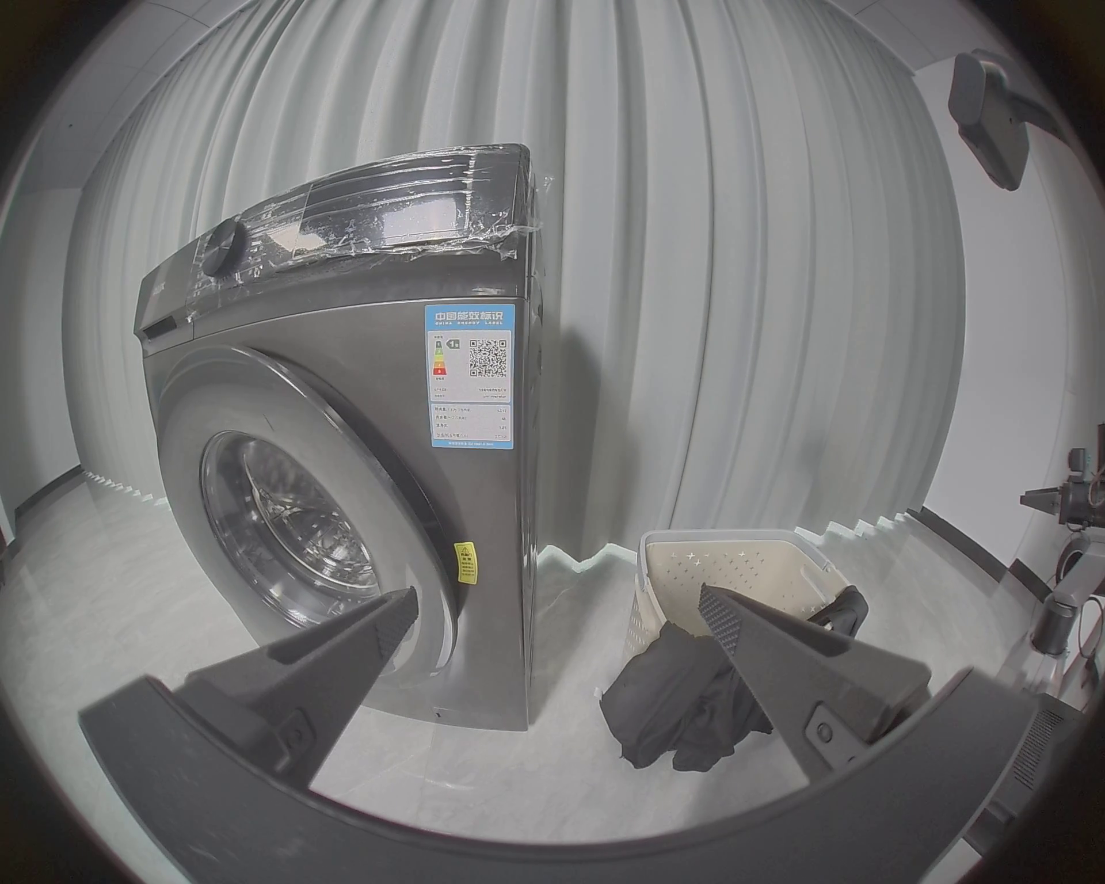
Can you work out the 3D position of the blue label relative to the camera? Please use x right, y down, z forward and give the numbers in mm.

-61, -49, 217

Relative to the camera, what is the 3D location of the round porthole? Give three values in mm along the axes x right, y down, z forward.

-432, 144, 383

